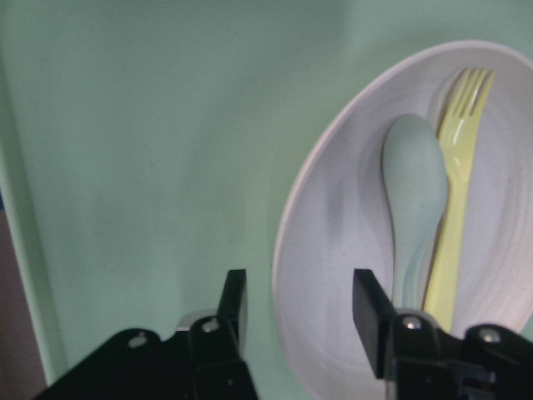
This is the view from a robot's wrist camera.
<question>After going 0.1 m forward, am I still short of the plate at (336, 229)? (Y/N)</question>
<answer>N</answer>
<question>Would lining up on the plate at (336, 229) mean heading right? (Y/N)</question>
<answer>Y</answer>
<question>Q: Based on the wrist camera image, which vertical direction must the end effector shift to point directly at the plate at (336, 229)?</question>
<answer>Shift up.</answer>
